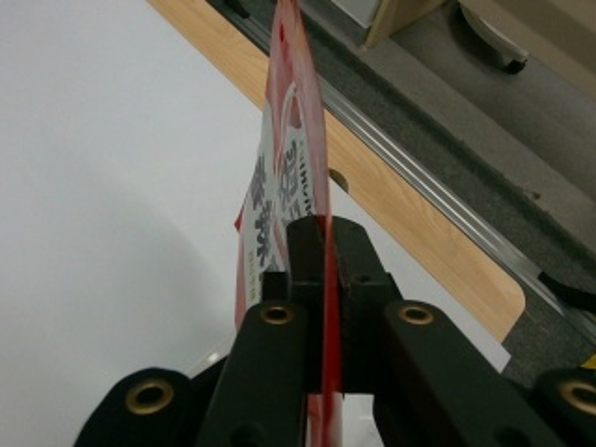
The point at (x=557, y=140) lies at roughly 152.3 cm from the camera.
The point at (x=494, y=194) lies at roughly 133.0 cm from the camera.
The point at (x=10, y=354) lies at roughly 30.1 cm from the camera.
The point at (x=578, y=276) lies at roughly 124.6 cm from the camera.
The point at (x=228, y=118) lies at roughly 45.5 cm from the camera.
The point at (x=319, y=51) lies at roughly 148.6 cm from the camera.
